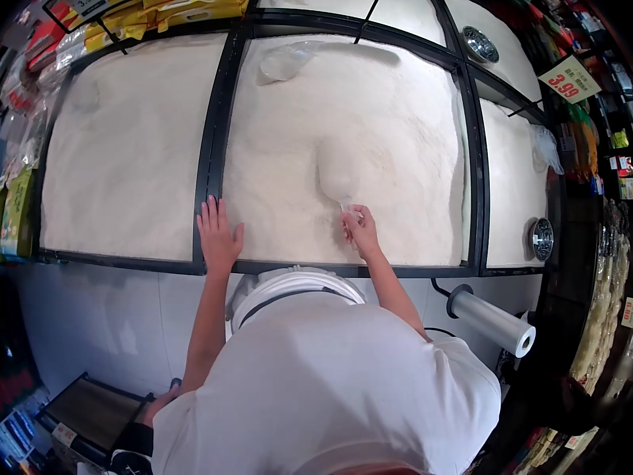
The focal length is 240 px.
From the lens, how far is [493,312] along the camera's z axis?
1.771 ft

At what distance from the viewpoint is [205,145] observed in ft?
1.770

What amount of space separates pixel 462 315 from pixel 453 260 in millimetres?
193

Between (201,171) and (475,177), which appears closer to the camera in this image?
(201,171)

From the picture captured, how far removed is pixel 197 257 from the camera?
548 mm

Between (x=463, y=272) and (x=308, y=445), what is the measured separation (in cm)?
70.3

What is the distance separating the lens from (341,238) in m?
0.665

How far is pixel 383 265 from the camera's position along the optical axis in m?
0.519

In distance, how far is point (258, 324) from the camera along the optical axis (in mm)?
254

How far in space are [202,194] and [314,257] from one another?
32.9cm

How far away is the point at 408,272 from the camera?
61.9 centimetres

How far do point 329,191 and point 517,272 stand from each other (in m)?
0.806

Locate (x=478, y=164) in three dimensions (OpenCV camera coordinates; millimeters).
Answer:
(548, -252, 666)

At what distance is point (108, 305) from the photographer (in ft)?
4.768

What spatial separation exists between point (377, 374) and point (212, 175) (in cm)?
54.6

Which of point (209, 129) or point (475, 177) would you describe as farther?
point (475, 177)

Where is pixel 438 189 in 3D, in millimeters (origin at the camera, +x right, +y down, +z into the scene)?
(407, -162, 730)

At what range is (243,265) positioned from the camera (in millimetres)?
577

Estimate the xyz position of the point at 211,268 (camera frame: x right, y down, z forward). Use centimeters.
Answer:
(-23.0, 6.8, 49.7)

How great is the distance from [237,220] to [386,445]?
58.8 centimetres
